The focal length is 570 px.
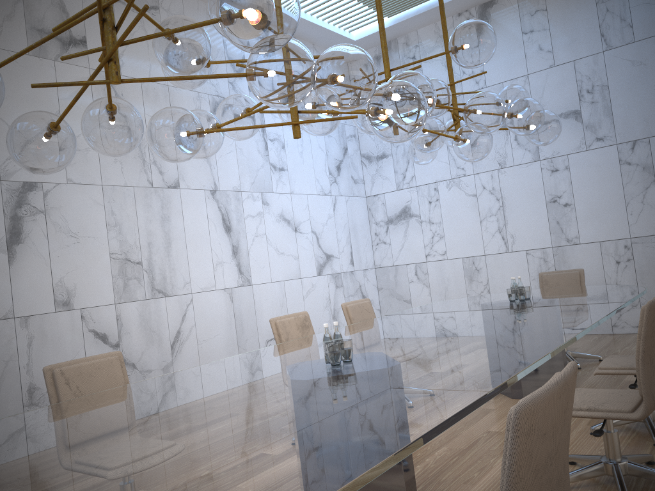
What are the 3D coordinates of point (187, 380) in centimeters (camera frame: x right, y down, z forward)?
(-76, 73, 308)

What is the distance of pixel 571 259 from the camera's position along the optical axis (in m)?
7.88

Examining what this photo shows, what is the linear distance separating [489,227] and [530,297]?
3359 mm

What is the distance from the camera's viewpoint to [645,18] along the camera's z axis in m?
7.23

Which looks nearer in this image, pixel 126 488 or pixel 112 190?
pixel 126 488

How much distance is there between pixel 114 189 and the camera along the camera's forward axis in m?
6.04

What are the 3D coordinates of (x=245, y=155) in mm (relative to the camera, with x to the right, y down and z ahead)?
(-1104, -1225, 7680)

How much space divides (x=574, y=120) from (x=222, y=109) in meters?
6.01

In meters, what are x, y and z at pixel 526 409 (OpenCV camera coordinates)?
(0.44, 0.37, 1.26)

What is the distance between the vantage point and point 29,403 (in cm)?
511

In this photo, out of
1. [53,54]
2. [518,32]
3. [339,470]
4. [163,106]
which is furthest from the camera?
[518,32]

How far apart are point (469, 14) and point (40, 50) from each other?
19.9 feet

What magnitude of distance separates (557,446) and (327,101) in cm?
159

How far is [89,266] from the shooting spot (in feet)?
18.8

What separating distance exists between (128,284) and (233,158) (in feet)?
7.56

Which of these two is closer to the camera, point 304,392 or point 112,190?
point 304,392

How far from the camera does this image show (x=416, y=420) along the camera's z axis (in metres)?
1.77

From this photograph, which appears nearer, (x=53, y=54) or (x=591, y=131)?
(x=53, y=54)

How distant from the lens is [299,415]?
2024 mm

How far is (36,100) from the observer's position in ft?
18.0

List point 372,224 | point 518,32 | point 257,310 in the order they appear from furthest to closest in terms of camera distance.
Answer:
1. point 372,224
2. point 518,32
3. point 257,310

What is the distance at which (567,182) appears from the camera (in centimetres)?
787

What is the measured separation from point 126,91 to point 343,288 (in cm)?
441
